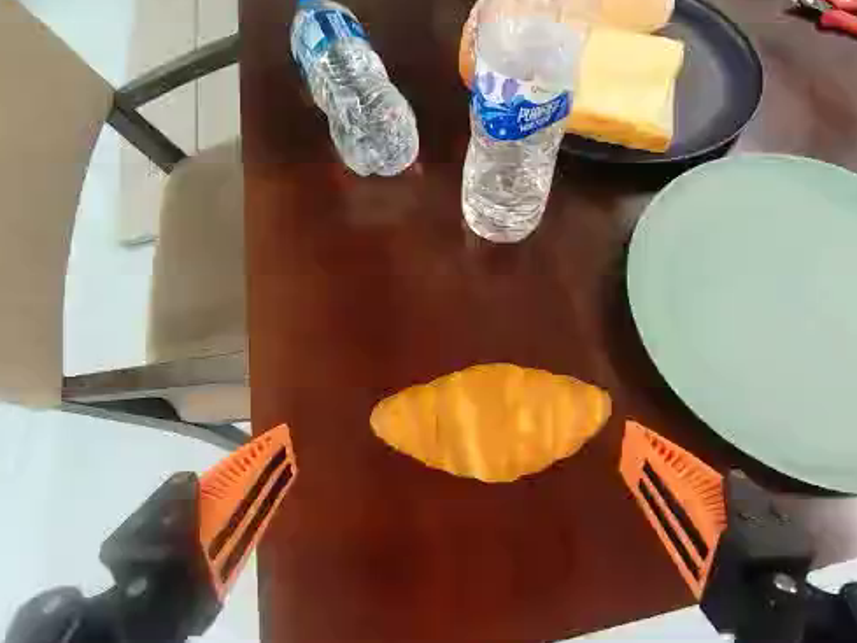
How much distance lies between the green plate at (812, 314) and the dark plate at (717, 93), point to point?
22 centimeters

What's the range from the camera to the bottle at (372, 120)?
30 centimeters

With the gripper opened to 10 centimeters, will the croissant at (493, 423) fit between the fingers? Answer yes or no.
yes

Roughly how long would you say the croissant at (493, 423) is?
14 centimeters

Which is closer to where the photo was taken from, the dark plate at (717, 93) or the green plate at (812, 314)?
the green plate

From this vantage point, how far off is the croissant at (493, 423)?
23 centimeters

